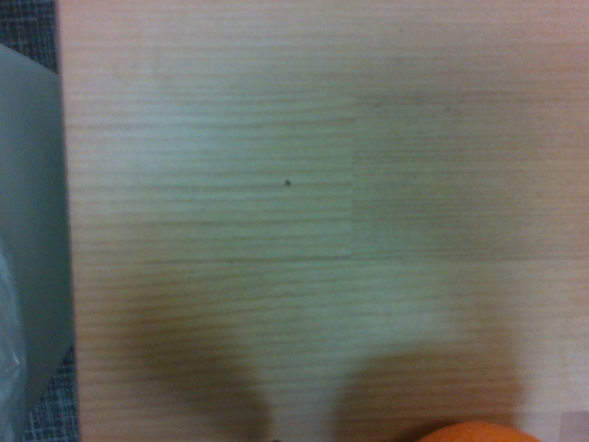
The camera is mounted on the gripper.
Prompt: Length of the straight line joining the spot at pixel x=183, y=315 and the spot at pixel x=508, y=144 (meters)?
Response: 0.096

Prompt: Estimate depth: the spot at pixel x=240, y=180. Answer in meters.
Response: 0.142

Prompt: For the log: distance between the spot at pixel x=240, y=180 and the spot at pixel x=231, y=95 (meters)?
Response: 0.021

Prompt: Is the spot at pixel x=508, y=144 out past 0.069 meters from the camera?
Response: yes

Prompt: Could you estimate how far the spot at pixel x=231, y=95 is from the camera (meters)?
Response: 0.139

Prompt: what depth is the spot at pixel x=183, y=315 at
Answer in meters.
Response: 0.147

